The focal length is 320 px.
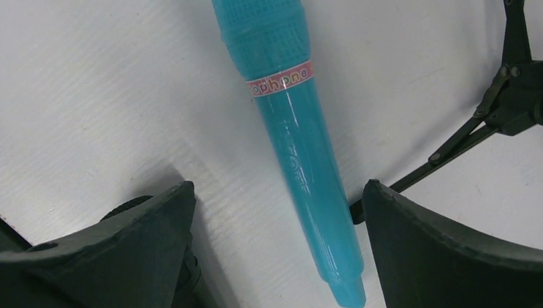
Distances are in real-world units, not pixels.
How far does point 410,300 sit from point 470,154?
16.0cm

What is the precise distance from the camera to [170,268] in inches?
4.66

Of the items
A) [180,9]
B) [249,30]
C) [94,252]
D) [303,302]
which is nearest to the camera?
[94,252]

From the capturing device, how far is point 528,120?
6.44 inches

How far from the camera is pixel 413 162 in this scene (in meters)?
0.213

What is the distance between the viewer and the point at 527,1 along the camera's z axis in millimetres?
188

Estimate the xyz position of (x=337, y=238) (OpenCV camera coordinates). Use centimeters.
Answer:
(3.9, 5.0, 18.6)

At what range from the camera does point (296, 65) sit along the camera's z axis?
155mm

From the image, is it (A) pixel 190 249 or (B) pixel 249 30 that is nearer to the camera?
(B) pixel 249 30

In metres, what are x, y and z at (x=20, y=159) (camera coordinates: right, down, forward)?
(-0.153, 0.004, 0.196)

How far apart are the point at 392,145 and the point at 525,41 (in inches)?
3.63

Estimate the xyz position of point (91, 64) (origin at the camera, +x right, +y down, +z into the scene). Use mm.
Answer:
(-104, -52, 183)

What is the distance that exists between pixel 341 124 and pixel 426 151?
6.4 centimetres

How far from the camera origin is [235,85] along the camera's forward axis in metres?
0.192

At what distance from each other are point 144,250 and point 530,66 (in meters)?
0.205

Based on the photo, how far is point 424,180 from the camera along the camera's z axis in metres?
0.218

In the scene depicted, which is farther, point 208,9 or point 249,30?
point 208,9

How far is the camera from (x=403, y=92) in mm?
200

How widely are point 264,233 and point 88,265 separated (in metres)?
0.160

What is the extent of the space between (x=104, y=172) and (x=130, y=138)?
1.12 inches

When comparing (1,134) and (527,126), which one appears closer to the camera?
(527,126)

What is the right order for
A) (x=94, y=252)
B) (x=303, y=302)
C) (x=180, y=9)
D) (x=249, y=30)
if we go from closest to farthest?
(x=94, y=252) → (x=249, y=30) → (x=180, y=9) → (x=303, y=302)

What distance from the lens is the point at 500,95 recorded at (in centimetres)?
18.2
